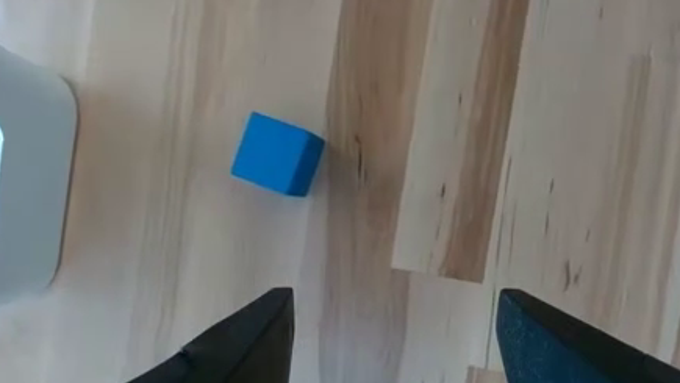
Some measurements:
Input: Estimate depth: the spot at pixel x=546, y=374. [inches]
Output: 3.3 inches
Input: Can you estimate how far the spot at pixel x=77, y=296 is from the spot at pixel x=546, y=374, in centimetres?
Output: 26.6 centimetres
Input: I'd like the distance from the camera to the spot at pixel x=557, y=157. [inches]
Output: 9.2 inches
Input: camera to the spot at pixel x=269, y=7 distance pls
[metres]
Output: 0.264 metres
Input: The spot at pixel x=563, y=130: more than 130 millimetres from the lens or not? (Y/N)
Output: Y
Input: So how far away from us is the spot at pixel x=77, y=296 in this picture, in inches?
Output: 11.0 inches
